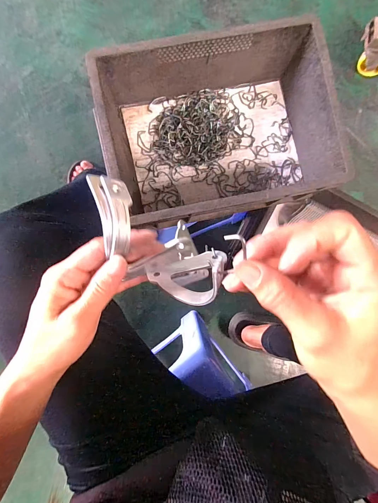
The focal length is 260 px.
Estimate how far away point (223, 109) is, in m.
0.360
